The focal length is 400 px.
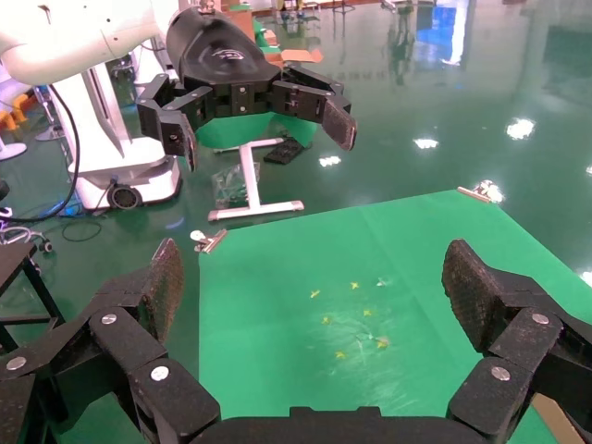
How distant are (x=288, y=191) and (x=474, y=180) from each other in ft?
1.45

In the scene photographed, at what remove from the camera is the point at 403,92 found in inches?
61.88

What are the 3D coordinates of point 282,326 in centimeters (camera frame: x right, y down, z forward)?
(-2.0, 15.5, 59.2)

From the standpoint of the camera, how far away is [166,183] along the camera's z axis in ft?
3.24

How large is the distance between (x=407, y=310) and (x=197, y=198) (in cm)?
56.8

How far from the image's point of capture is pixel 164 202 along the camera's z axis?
96.5cm

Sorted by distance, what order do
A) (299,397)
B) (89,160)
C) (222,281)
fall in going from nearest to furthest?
(299,397) → (222,281) → (89,160)

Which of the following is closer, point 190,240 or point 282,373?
point 282,373

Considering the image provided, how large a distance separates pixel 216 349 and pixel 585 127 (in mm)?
1236

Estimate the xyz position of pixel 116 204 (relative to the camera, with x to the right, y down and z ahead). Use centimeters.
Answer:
(-42.5, -4.0, 94.0)

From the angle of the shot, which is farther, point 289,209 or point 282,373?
point 289,209

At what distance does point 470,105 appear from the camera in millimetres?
1393

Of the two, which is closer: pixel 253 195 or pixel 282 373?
pixel 282 373

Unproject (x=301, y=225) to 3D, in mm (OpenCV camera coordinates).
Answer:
(10, 7, 817)

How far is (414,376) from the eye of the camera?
0.52 metres

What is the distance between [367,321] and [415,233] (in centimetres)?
25.5

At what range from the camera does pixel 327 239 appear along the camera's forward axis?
0.78 metres

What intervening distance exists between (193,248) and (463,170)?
2.224 feet

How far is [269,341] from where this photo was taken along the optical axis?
56.9cm

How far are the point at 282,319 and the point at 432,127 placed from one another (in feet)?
2.96

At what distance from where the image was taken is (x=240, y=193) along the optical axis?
37.21 inches

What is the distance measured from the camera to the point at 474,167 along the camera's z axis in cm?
101.8

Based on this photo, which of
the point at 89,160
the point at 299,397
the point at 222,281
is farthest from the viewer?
the point at 89,160
